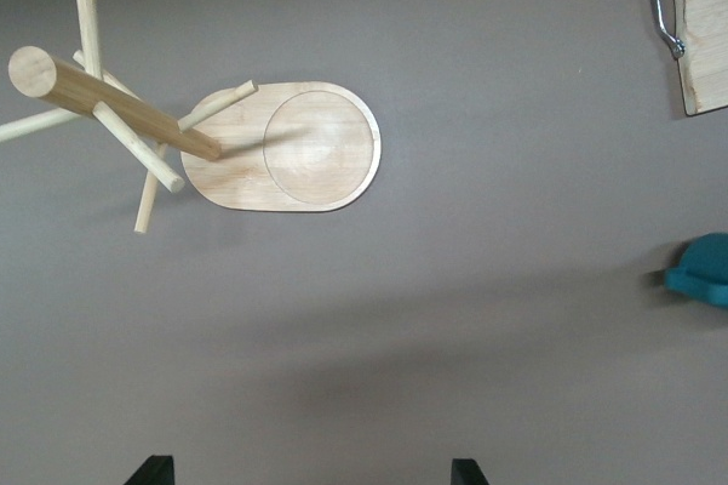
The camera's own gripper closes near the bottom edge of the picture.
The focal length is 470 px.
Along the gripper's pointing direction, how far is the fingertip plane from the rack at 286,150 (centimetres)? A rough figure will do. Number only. 36
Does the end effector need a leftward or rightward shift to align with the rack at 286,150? left
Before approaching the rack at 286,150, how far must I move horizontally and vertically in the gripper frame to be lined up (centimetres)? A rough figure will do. left by 5, up by 18
